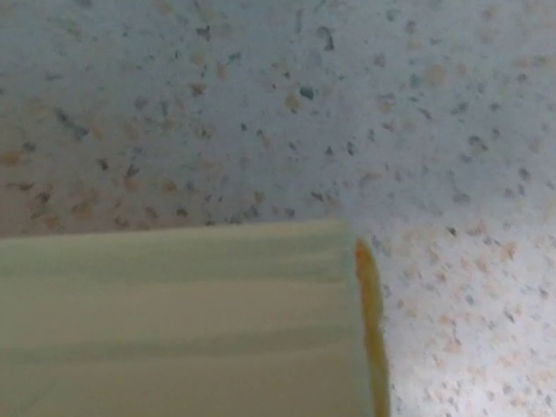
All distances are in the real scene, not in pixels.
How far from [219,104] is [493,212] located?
0.216ft

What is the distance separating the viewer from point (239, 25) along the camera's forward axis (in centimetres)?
10.5

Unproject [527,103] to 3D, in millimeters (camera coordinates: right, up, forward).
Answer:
(53, 22, 114)

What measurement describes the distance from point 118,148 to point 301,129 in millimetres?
36

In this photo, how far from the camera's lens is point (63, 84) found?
107mm

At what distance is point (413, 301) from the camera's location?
0.432 ft

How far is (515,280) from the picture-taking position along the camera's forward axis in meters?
0.13

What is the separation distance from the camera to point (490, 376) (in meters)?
0.14

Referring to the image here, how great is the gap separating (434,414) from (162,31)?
0.390ft

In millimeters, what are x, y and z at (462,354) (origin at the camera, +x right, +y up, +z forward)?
(49, -39, 140)

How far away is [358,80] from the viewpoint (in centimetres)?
11.0

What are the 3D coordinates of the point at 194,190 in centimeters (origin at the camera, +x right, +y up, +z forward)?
(-1.7, 0.4, 11.7)

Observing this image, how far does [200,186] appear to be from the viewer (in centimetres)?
11.6

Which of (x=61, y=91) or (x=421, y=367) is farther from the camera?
(x=421, y=367)

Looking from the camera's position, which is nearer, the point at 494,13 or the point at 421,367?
the point at 494,13

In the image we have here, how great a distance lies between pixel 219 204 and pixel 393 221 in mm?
39

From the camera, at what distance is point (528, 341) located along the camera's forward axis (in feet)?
0.46

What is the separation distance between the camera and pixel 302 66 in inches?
4.27

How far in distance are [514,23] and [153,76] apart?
0.07m

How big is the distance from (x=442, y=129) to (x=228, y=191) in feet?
0.15
